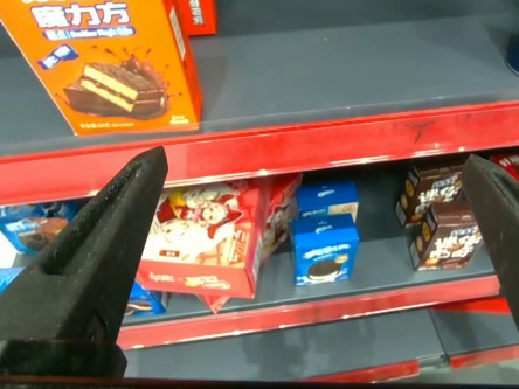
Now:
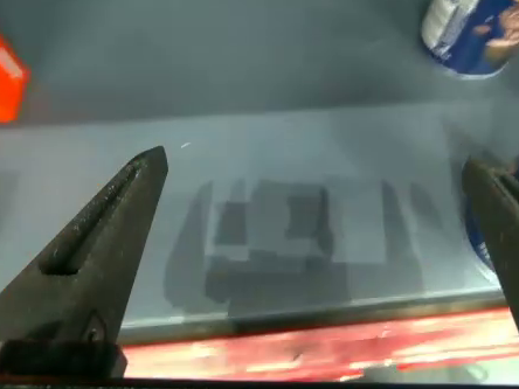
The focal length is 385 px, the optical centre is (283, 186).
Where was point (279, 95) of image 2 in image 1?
[376, 18]
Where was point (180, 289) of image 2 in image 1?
[345, 97]
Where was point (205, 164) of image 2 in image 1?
[340, 47]
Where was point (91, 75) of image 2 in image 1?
[255, 16]
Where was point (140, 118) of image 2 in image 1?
[293, 31]
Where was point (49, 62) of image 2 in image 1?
[226, 12]
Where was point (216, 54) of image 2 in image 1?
[330, 3]
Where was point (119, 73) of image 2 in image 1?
[272, 14]
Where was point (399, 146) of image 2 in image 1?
[457, 35]
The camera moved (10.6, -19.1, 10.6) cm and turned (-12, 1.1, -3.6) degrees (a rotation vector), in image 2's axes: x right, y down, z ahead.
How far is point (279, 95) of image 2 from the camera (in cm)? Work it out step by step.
Same point in image 1: (376, 18)
Lens distortion: small
Without the rotation = (376, 18) rotated by (12, -1.1, 3.6) degrees = (394, -81)
Parallax in y = -81 − 95 = -176 px
Pixels from centre = -81 − 186 = -267 px
Depth = (focal length × move down − pixels from centre × move ahead) ÷ parallax = (385 × (-19.1) − (-267) × 10.6) ÷ (-176) = (-7353.5 − (-2830.2)) ÷ (-176) = -4523.3 ÷ (-176) = 25.7 cm
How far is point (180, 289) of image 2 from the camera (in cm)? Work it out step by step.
Same point in image 1: (345, 97)
Lens distortion: small
Without the rotation = (345, 97) rotated by (12, -1.1, 3.6) degrees = (350, 11)
Parallax in y = 11 − 289 = -278 px
Pixels from centre = 11 − 186 = -175 px
Depth = (focal length × move down − pixels from centre × move ahead) ÷ parallax = (385 × (-19.1) − (-175) × 10.6) ÷ (-278) = (-7353.5 − (-1855)) ÷ (-278) = -5498.5 ÷ (-278) = 19.8 cm
